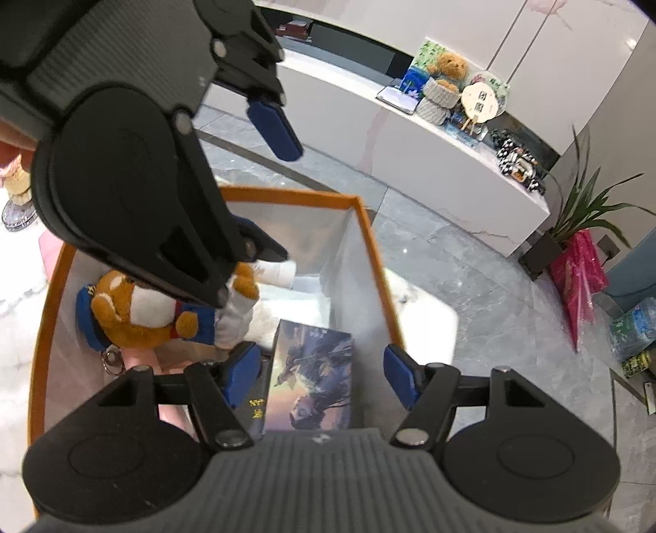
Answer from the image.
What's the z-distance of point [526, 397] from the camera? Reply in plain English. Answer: Looking through the camera, point [526, 397] is about 7.0 centimetres away.
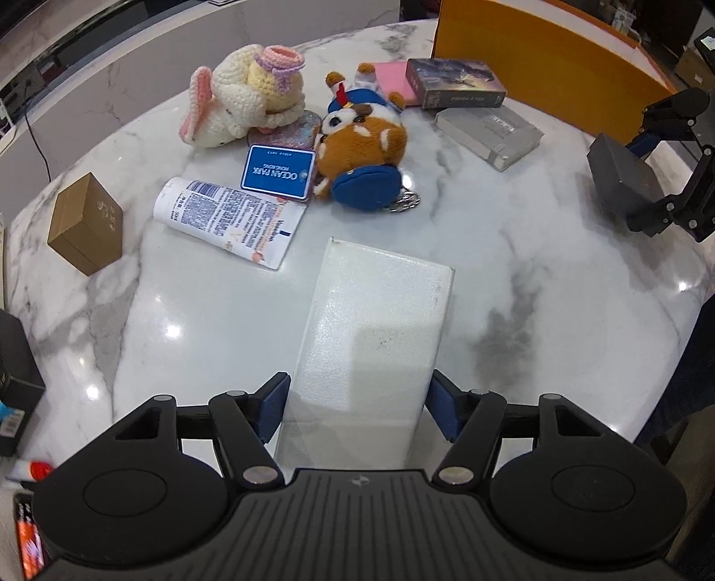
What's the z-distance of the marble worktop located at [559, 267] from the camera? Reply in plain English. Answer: Looking through the camera, the marble worktop located at [559, 267] is about 21.3 centimetres away.
